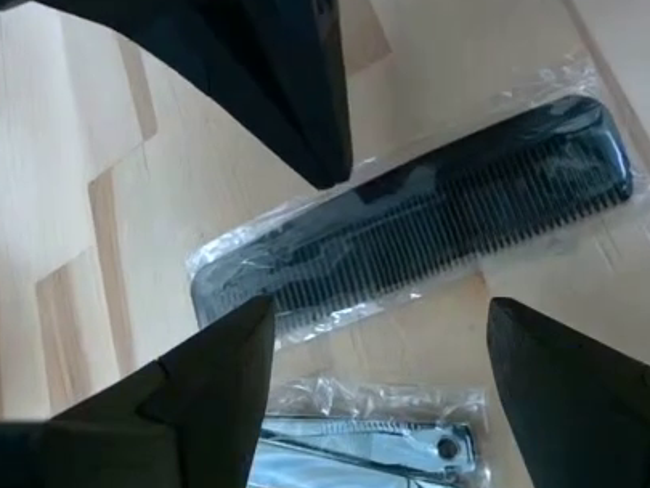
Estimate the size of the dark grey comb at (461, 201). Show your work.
Real size ~ 12.4 cm
Endpoints: (197, 308), (618, 139)
Apparent size = sqrt((618 - 197)**2 + (308 - 139)**2) = 454 px
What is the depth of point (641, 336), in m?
0.102
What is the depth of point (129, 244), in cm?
18.7
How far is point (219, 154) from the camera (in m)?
0.169
